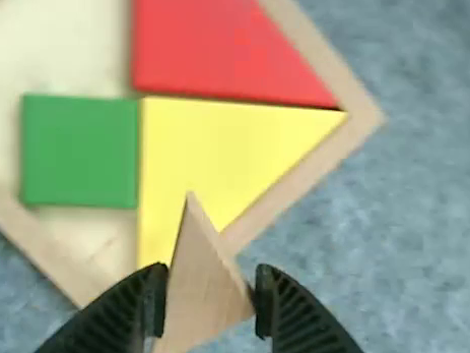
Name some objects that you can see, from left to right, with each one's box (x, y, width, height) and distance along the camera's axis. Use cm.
1. green square block: [20, 95, 118, 114], 14.1 cm
2. yellow triangle block: [137, 97, 209, 170], 14.9 cm

